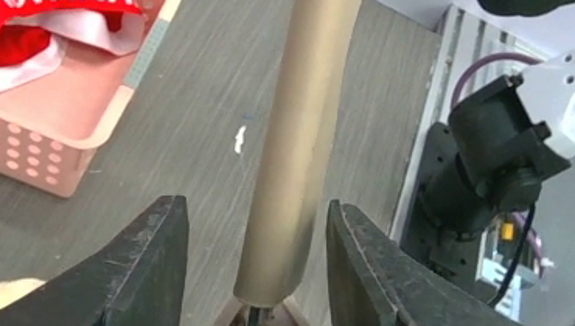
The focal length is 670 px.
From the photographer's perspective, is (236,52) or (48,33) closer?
(48,33)

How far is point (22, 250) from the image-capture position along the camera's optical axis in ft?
1.532

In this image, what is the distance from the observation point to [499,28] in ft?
2.732

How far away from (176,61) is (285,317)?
508 mm

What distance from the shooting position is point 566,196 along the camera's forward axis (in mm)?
705

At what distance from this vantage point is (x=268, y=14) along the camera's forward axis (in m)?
0.701

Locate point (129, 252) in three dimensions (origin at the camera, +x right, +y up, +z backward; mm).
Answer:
(-25, -14, -107)

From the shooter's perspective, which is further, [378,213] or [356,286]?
[378,213]

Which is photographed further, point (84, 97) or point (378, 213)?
point (378, 213)

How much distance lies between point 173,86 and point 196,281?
189 mm

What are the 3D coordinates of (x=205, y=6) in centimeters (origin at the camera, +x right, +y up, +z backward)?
(-8.4, 15.9, -67.6)

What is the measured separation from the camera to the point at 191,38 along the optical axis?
0.644 meters

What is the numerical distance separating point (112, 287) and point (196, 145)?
48.7 cm

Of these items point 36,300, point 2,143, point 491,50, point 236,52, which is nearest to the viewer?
point 36,300

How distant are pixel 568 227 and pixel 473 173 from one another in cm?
20.0

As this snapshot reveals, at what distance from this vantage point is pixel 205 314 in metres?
0.491

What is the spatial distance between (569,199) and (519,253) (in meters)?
0.128

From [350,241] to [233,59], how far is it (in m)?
0.547

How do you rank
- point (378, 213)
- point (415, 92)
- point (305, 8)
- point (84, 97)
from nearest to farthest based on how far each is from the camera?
point (305, 8), point (84, 97), point (378, 213), point (415, 92)

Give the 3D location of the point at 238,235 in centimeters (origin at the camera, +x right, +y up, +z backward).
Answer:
(-4.0, -5.7, -53.9)

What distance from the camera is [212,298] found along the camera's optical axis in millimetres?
500

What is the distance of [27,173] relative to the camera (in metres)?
0.476

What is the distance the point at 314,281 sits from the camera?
21.24 inches
